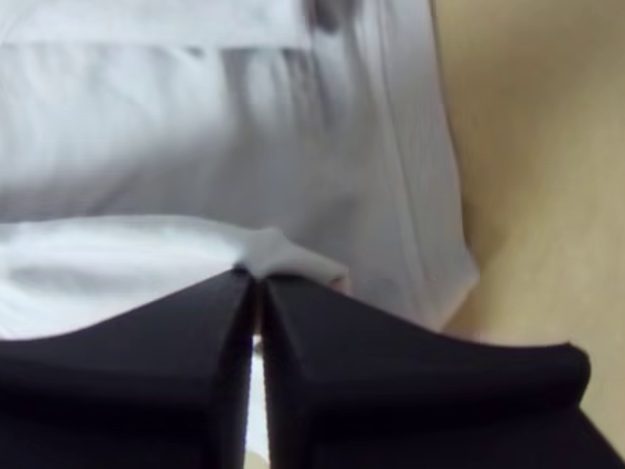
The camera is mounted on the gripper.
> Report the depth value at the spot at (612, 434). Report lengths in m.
It's roughly 0.177 meters from the lens.
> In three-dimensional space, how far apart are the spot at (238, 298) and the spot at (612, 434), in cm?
About 20.6 centimeters, straight-line.
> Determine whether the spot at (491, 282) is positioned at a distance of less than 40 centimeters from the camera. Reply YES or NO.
YES.
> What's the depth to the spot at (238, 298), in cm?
That's 7.9 centimeters.
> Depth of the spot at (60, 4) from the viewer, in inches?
I'd say 6.5 inches.
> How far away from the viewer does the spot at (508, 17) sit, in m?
Around 0.150 meters.
